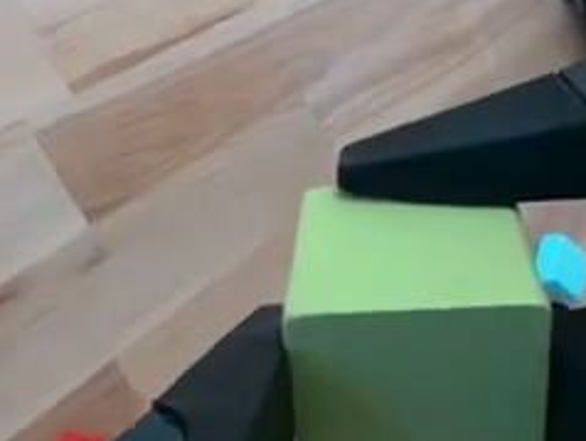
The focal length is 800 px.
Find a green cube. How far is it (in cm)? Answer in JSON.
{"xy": [419, 346], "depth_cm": 8.8}
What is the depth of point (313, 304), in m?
0.089
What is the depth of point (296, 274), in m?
0.095
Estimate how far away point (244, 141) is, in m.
0.331
